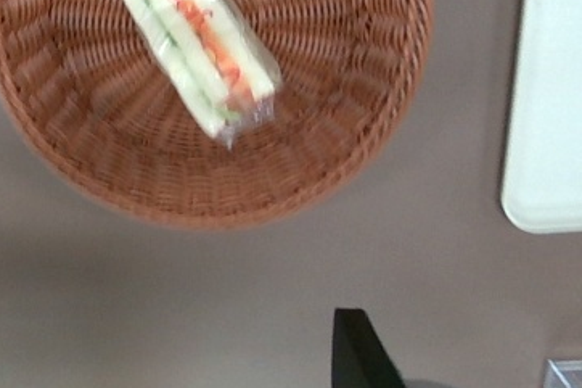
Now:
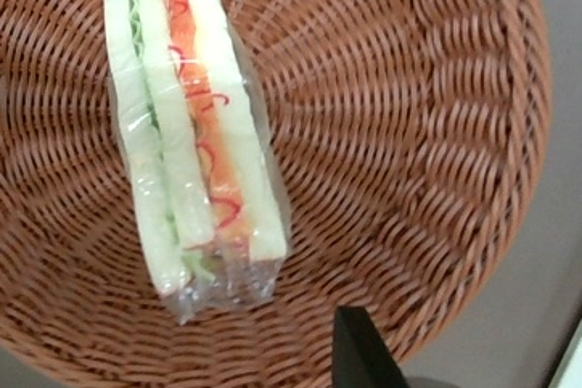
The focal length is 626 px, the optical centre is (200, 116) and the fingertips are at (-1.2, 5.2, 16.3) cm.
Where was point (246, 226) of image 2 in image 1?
[246, 82]
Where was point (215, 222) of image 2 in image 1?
[227, 86]
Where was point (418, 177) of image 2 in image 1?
[364, 14]
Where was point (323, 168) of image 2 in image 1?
[297, 31]
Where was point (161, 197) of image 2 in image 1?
[192, 84]
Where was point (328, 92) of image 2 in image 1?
out of view
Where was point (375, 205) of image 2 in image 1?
[342, 43]
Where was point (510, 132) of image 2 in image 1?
out of view
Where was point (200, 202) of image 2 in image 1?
[215, 78]
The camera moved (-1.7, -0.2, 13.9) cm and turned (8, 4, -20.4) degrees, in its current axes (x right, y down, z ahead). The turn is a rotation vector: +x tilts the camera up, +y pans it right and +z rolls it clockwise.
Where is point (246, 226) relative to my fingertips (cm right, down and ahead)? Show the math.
Match in image 1: (246, 82)
Lens distortion: small
With the camera's turn undone = (246, 82) rotated by (-8, -4, 20.4) degrees = (197, 178)
Parallax in x = 197 - 246 = -49 px
Pixels from centre = 197 - 200 = -3 px
Depth = (focal length · move right - pixels from centre · move ahead) / parallax = (626 · (-1.7) - (-3) · 13.9) / (-49) = (-1064.2 - (-41.7)) / (-49) = -1022.5 / (-49) = 20.9 cm
Right of the camera = (x - centre x) · depth / focal length = (246 - 200) · 20.9 / 626 = 1.5 cm
Down from the camera = (y - centre y) · depth / focal length = (226 - 116) · 20.9 / 626 = 3.7 cm
Offset = (right, down, depth) - fingertips = (1.5, 3.7, 20.9) - (-1.2, 5.2, 16.3) = (2.7, -1.5, 4.6) cm
Would the fingertips close on that exact spot? no
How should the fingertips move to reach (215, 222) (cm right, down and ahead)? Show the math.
Match in image 1: (227, 86)
Lens distortion: small
With the camera's turn undone = (227, 86) rotated by (-8, -4, 20.4) degrees = (177, 175)
Parallax in y = 175 - 222 = -47 px
Pixels from centre = 175 - 116 = 59 px
Depth = (focal length · move down - pixels from centre · move ahead) / parallax = (626 · (-0.2) - 59 · 13.9) / (-47) = (-125.2 - 820.1) / (-47) = -945.3 / (-47) = 20.1 cm
Right of the camera = (x - centre x) · depth / focal length = (215 - 200) · 20.1 / 626 = 0.5 cm
Down from the camera = (y - centre y) · depth / focal length = (222 - 116) · 20.1 / 626 = 3.4 cm
Offset = (right, down, depth) - fingertips = (0.5, 3.4, 20.1) - (-1.2, 5.2, 16.3) = (1.7, -1.8, 3.8) cm
Would the fingertips close on that exact spot? no
